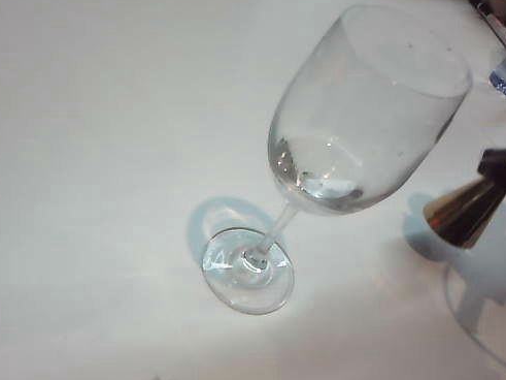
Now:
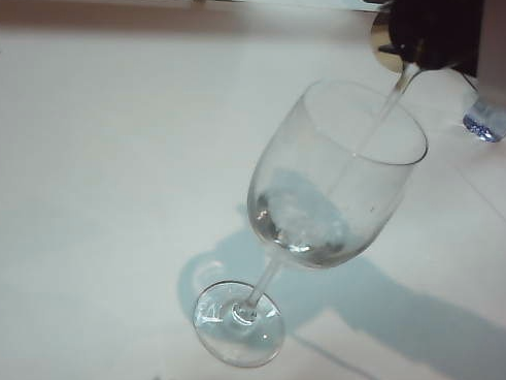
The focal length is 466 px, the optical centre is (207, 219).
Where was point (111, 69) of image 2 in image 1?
[124, 1]
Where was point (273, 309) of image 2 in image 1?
[284, 259]
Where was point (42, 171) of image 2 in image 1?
[50, 105]
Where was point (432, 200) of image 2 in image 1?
[452, 157]
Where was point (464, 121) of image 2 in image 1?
[490, 78]
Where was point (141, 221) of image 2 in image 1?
[151, 162]
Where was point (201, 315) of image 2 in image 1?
[210, 260]
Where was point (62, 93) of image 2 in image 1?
[71, 24]
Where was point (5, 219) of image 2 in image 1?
[11, 152]
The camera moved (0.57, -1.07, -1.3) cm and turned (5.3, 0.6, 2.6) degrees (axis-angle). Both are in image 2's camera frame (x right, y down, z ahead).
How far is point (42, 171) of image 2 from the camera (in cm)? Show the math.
In image 1: (50, 105)
Lens distortion: small
Corrected for the turn = (50, 105) rotated by (-5.3, -0.6, -2.6) degrees = (43, 157)
Shift in y = 157 - 171 = -14 px
Pixels from centre = 157 - 219 = -62 px
Depth = (focal length * move down - pixels from centre * move ahead) / shift = (466 * (-1.07) - (-62) * (-1.3)) / (-14) = (-498.62 - 80.6) / (-14) = -579.22 / (-14) = 41.4 cm
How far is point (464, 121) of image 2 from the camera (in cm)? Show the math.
In image 1: (490, 78)
Lens distortion: small
Corrected for the turn = (490, 78) rotated by (-5.3, -0.6, -2.6) degrees = (471, 113)
Shift in y = 113 - 121 = -8 px, too small to triangulate
Depth by eye ~ 69.1 cm
